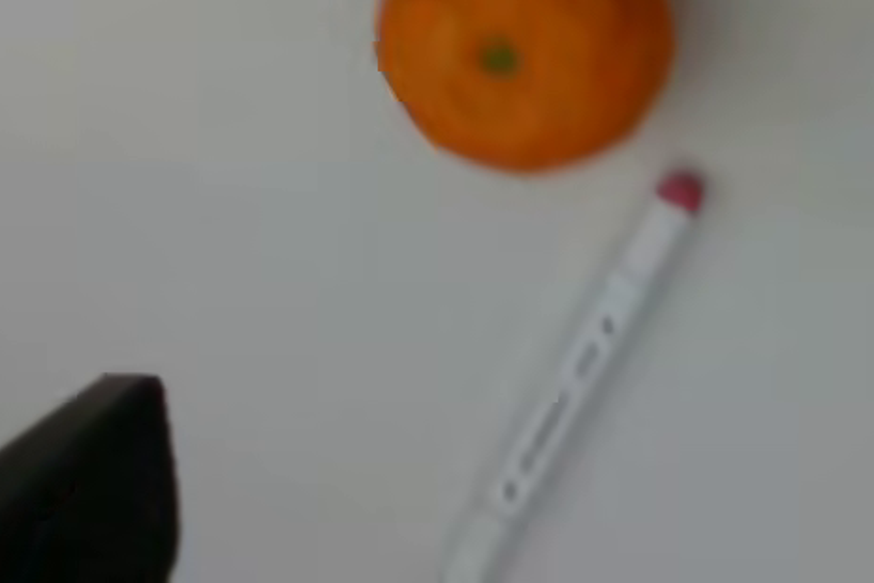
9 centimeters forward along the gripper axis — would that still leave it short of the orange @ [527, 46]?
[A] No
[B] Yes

[B] Yes

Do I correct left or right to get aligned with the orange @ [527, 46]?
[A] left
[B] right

[A] left

